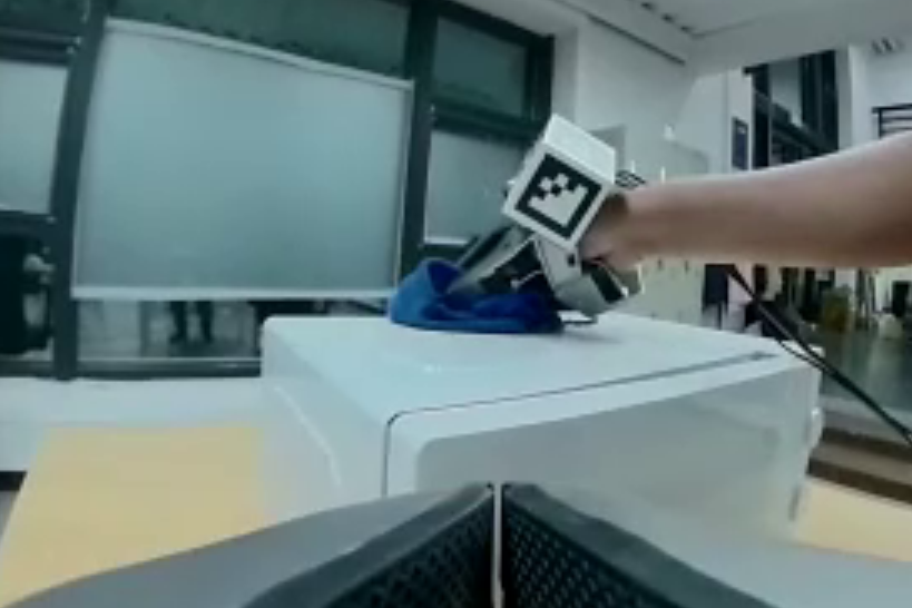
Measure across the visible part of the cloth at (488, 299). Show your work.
True span: about 15.1 cm
Opposite edges: (397, 292), (557, 305)
Apparent span = sqrt((557 - 397)^2 + (305 - 292)^2) = 161 px
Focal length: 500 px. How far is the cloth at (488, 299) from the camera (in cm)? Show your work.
Depth = focal length * true span / apparent span = 500 * 15.1 / 161 = 46.9 cm
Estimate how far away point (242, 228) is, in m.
2.425
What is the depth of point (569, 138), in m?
0.401
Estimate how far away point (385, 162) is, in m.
2.893
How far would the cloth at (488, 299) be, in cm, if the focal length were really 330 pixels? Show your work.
Depth = focal length * true span / apparent span = 330 * 15.1 / 161 = 31.0 cm
